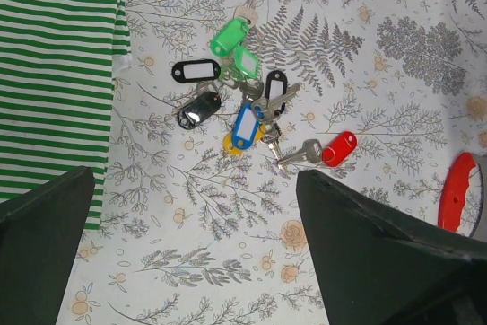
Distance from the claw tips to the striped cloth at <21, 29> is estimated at 24.6 cm.
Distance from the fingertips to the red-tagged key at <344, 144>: 26.8 cm.
